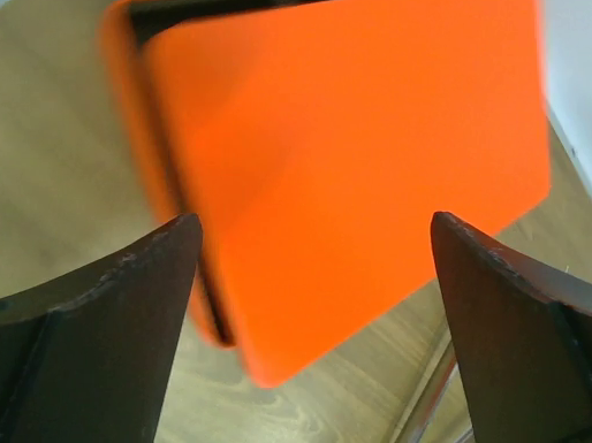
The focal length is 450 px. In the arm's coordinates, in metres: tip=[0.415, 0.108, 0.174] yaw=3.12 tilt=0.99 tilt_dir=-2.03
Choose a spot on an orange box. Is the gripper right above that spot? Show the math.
Orange box: at (313, 112)
Where the gripper would land: (217, 202)
Error right in the image ≈ 0.057 m
Error up in the image ≈ 0.048 m
Image right, in the arm's axes = (cos(yaw), sin(yaw)) = (cos(3.12), sin(3.12)) = (-1.000, 0.022)
Image up, in the arm's axes = (-sin(yaw), cos(yaw)) = (-0.022, -1.000)
Move = error right × image right + error up × image up = 0.057 × (-1.000, 0.022) + 0.048 × (-0.022, -1.000) = (-0.058, -0.047) m
Target = tip + move = (0.415, 0.108) + (-0.058, -0.047) = (0.357, 0.061) m
Distance to move = √((-0.058)² + (-0.047)²) = 0.075 m
Lined up (within 0.02 m)? 0.075 ≥ 0.02, so no
